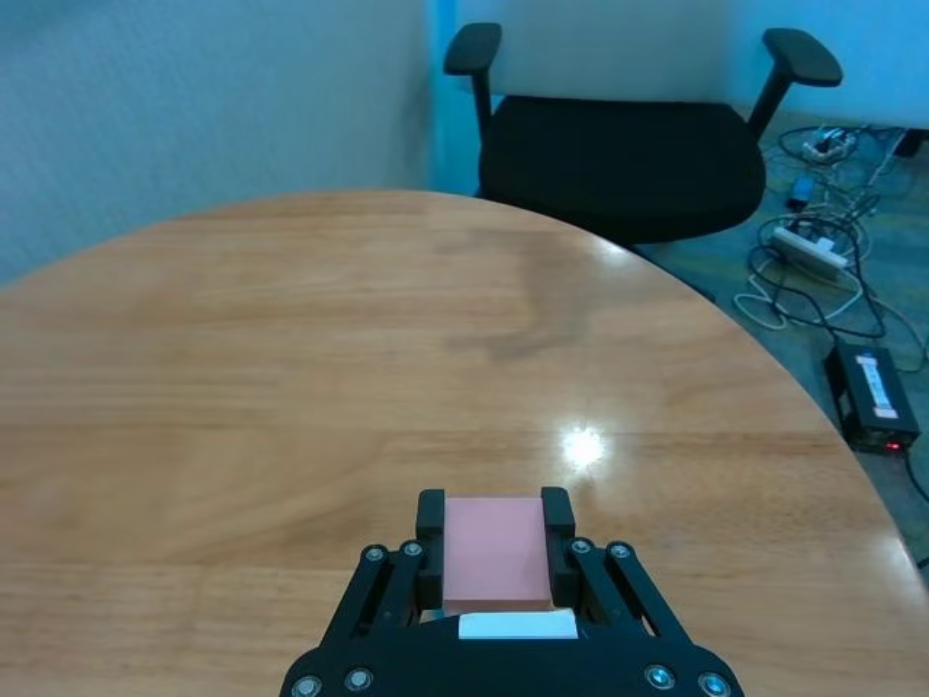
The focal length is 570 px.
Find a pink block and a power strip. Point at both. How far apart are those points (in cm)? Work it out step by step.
Pink block: pixel (495, 536), depth ~ 16.1 cm
Power strip: pixel (817, 257), depth ~ 143.0 cm
Offset in the image plane ~ 94.9 cm
Depth offset = 143.0 - 16.1 = 126.9 cm
Total distance = sqrt(offset in the image plane**2 + depth offset**2) = sqrt(94.9**2 + 126.9**2) = 158.5 cm
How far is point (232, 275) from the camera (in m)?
0.398
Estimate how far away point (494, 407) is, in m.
0.313
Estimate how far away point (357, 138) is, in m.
0.931
